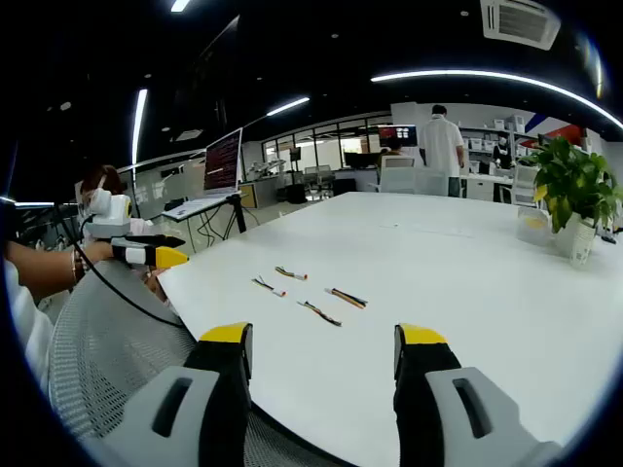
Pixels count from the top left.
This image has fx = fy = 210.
direct distance the point at column 236, row 241–the point at column 154, row 211 (m) ... 5.87
the point at column 401, row 89 z distance from camera (m) ... 3.81
the point at column 431, row 340 vs the point at column 298, row 312 farther ... point at column 298, row 312
the point at column 298, row 312 ↔ the point at column 449, row 255 distance (m) ... 0.35
camera range to the point at column 236, row 241 (m) ... 0.66
the point at column 318, row 257 depth estimate (m) ... 0.48
camera range to the point at column 154, row 211 (m) ... 4.45
